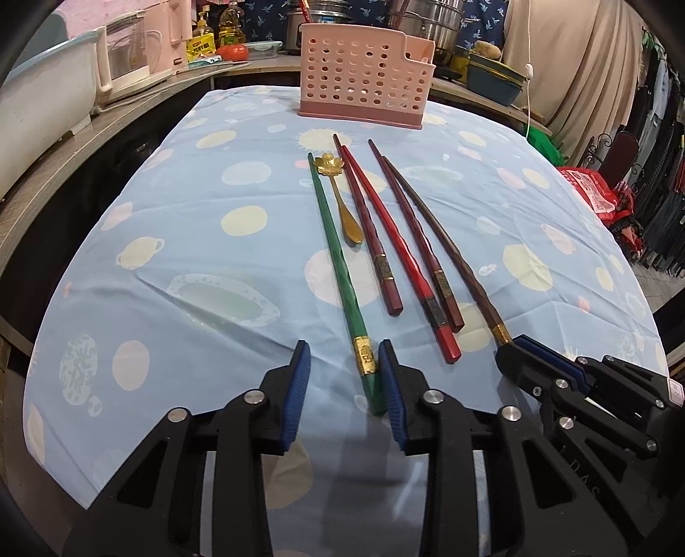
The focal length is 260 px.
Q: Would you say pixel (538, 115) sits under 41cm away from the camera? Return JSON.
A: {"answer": false}
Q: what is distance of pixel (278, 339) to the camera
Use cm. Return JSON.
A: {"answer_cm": 13.1}
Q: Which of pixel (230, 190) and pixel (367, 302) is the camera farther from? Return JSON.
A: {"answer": "pixel (230, 190)"}
